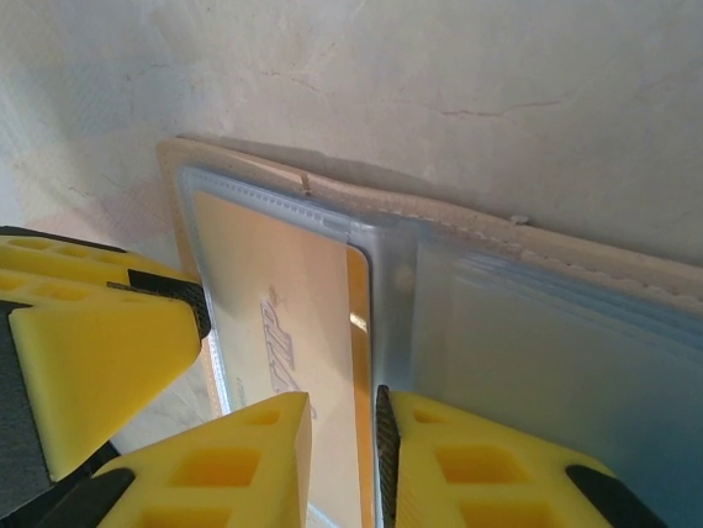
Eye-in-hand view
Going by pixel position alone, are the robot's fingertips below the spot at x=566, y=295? yes
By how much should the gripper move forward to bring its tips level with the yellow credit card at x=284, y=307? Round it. 0.02 m
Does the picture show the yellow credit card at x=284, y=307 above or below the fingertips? above
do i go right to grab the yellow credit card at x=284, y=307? no
